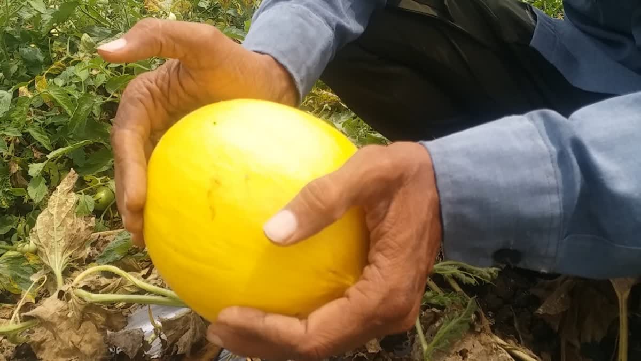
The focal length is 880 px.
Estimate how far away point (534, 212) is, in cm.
50.0
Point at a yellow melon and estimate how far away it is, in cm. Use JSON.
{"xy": [237, 204], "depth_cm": 48.7}
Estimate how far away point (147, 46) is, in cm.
54.6
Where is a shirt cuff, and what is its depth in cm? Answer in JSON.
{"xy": [498, 194], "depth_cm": 50.0}
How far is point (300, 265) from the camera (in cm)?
49.0
